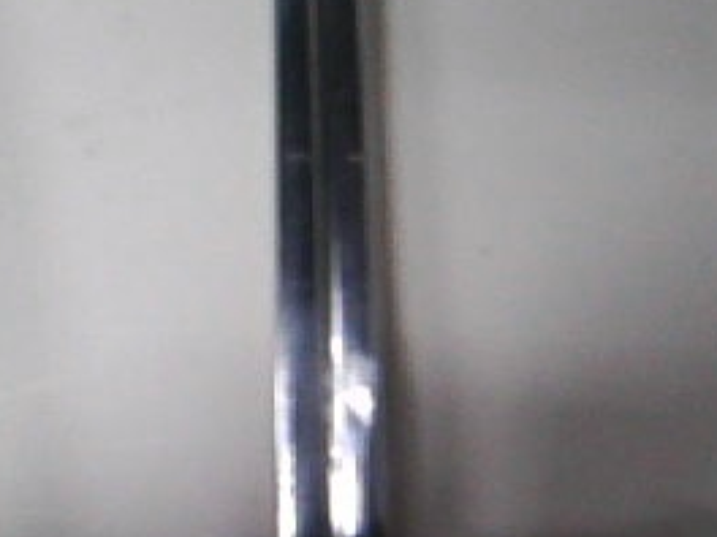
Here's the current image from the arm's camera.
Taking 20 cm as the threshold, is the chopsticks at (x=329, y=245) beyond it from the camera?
no

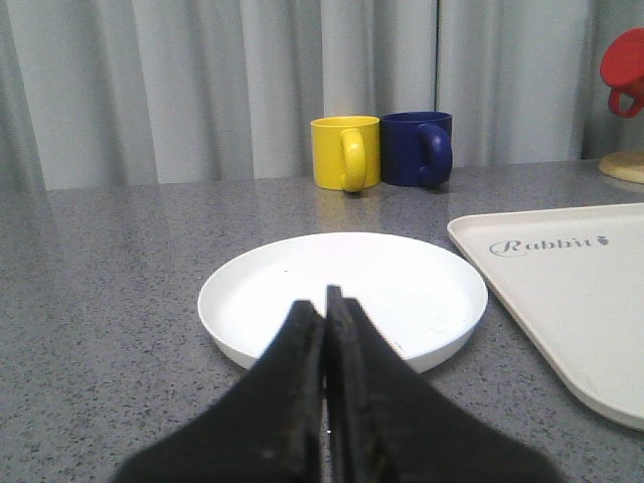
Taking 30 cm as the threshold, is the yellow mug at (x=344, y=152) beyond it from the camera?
yes

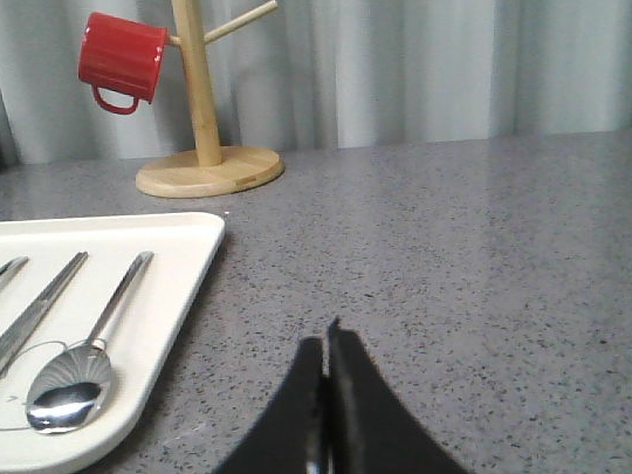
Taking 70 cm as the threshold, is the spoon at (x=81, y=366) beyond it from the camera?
no

